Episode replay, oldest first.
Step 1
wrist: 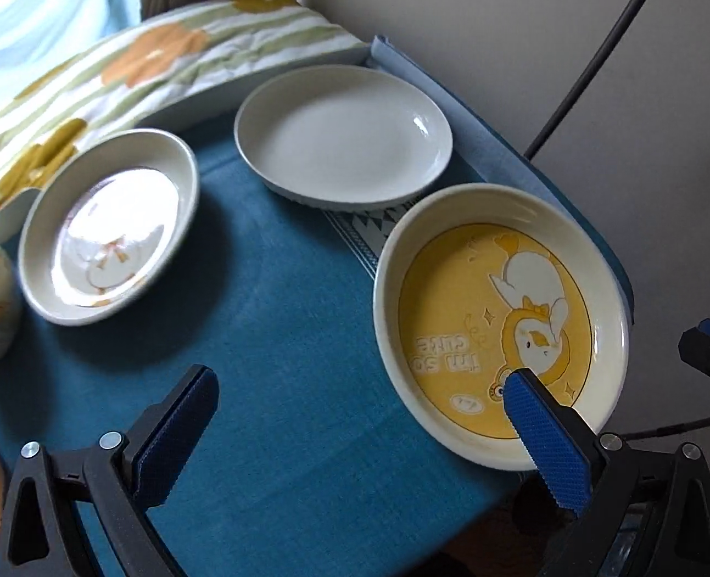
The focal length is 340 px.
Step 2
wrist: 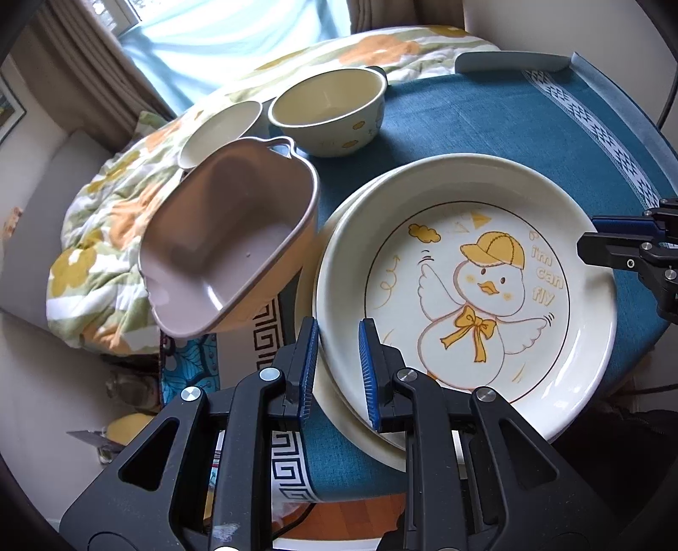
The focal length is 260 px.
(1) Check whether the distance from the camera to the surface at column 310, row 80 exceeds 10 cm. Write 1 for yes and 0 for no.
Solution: 1
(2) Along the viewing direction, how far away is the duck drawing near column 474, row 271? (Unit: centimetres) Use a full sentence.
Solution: The distance between the lens and the duck drawing near column 474, row 271 is 13.6 cm.
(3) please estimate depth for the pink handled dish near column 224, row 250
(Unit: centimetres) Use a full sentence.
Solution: Along the camera's viewing axis, the pink handled dish near column 224, row 250 is 22.9 cm out.
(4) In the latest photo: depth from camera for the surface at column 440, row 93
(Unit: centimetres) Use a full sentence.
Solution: The distance from the camera to the surface at column 440, row 93 comes out to 25.6 cm.
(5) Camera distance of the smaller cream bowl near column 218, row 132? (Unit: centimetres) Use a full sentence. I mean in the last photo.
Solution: The range from the camera to the smaller cream bowl near column 218, row 132 is 27.4 cm.
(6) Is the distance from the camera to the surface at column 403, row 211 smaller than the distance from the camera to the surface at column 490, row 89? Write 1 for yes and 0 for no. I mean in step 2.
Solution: 1
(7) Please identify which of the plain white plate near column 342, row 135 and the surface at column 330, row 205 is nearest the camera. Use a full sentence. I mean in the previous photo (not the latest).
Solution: In the depth comparison of the plain white plate near column 342, row 135 and the surface at column 330, row 205, the closer one is the surface at column 330, row 205.
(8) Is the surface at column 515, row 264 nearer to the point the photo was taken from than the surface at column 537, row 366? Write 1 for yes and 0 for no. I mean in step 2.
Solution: 0
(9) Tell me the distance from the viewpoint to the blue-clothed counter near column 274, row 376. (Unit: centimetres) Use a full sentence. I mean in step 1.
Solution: Relative to the camera, the blue-clothed counter near column 274, row 376 sits at a depth of 19.0 cm.
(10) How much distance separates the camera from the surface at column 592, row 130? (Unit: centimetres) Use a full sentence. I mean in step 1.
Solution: The distance from the camera to the surface at column 592, row 130 is 44.8 cm.
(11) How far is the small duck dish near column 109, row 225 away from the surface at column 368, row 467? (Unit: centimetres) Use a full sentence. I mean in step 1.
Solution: The small duck dish near column 109, row 225 and the surface at column 368, row 467 are 24.6 cm apart.
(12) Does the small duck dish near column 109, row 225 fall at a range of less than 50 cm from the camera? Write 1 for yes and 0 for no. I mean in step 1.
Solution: 1
